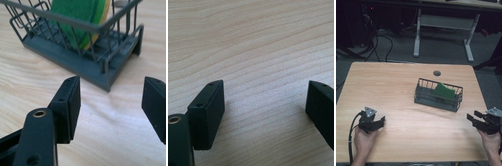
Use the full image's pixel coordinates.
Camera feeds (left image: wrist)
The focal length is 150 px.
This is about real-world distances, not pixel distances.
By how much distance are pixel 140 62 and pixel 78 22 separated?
5.23 inches

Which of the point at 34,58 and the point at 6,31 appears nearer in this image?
the point at 34,58

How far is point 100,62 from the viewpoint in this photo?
8.04 inches

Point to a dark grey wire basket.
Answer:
[84, 65]

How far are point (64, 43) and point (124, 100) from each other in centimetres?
12.9

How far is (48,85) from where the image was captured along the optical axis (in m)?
0.253

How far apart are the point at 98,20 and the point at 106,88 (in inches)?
3.58

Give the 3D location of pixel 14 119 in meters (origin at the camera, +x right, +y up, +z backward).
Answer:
(-0.096, -0.052, -0.226)

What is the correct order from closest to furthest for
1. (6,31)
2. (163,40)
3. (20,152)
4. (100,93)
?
(20,152) < (100,93) < (163,40) < (6,31)

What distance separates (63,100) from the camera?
0.078 m

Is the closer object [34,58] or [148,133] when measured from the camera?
[148,133]

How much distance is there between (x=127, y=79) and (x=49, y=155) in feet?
0.637

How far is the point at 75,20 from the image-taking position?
0.533ft

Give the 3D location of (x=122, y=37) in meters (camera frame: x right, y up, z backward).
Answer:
(0.062, 0.071, -0.229)

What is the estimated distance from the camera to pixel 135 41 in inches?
8.59

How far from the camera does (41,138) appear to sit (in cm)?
5.7

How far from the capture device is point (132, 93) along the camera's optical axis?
0.207m

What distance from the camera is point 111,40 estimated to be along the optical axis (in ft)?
0.771
